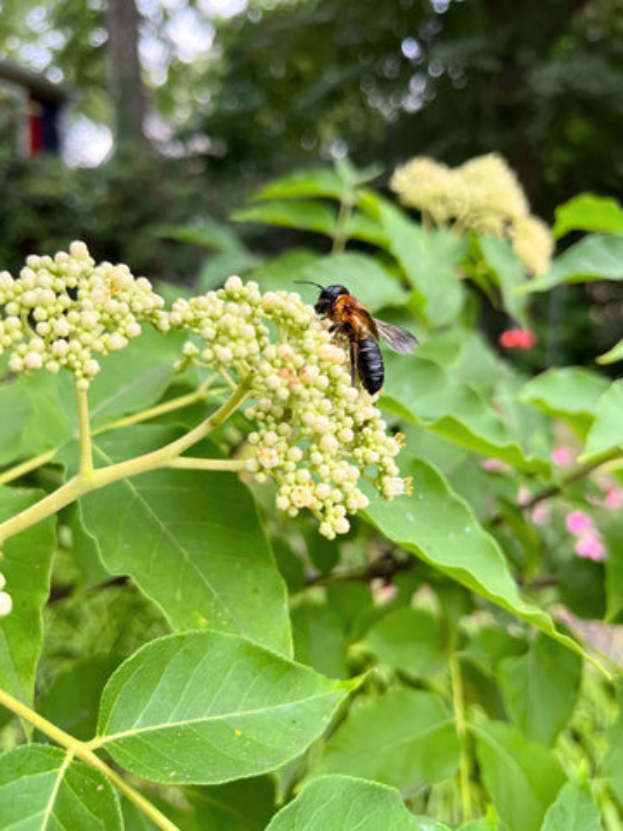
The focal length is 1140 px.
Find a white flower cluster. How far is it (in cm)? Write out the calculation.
Location: (295, 402)
Edge pixels: (222, 291), (364, 506)
Size in the image = √((364 - 222)² + (506 - 291)²) = 258 px
Physical size ≈ 5.0 cm
Distance = focal length × physical size / size in the image = 1140 × 5.0 / 258 = 22.1 cm
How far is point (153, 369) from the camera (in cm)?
28.5
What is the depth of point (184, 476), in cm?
24.2
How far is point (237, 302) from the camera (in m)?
0.230
